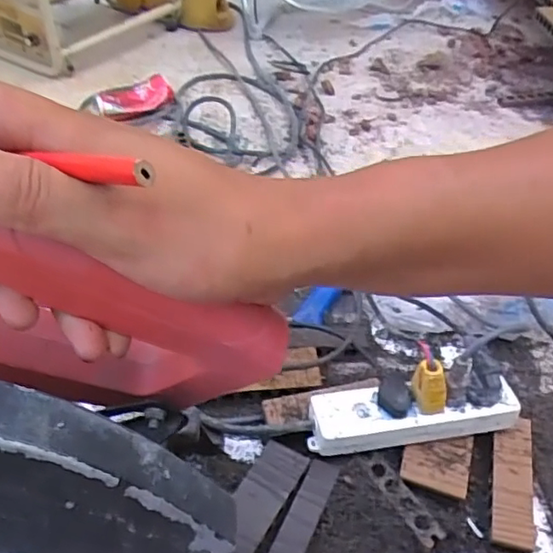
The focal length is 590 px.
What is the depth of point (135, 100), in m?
1.026
